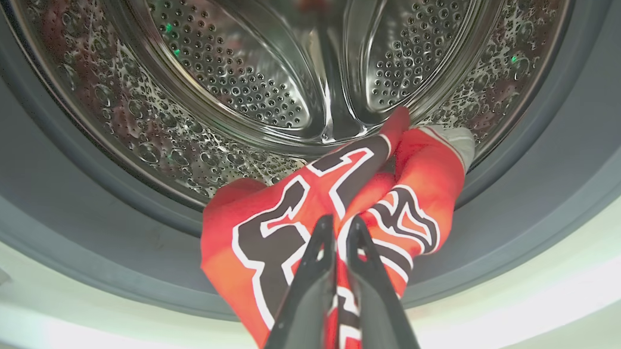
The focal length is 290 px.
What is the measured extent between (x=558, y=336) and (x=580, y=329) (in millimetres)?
14

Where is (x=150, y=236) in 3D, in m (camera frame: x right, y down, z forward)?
(-0.090, 0.035, 0.169)

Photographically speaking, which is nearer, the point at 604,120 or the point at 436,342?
the point at 604,120

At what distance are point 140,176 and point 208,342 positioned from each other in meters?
0.114

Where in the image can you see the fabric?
(264, 237)

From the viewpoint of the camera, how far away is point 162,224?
18.2cm

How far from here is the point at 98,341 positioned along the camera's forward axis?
180 mm

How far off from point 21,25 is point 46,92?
1.22 inches

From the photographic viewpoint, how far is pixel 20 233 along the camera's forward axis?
4.71 inches

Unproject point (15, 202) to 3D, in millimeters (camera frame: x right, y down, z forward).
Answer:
(-119, 11, 120)

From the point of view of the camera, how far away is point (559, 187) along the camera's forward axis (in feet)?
0.417

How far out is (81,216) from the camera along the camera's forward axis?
5.63 inches

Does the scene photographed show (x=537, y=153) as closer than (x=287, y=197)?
No

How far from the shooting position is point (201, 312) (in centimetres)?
16.3

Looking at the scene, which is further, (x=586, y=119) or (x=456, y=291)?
(x=456, y=291)

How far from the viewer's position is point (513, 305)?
0.155 metres

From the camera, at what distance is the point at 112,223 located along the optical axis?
0.155m

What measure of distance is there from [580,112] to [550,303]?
0.353 feet
